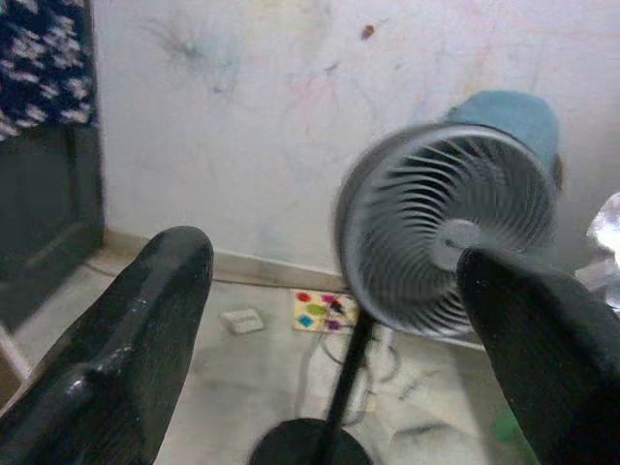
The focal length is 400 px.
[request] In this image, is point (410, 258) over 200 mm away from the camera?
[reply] Yes
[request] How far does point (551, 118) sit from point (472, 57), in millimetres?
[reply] 264 mm
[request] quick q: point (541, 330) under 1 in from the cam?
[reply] No
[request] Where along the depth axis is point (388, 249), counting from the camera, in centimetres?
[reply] 44.2 cm
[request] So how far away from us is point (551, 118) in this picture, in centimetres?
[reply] 102.4 cm
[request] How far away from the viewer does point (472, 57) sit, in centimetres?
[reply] 105.4 cm
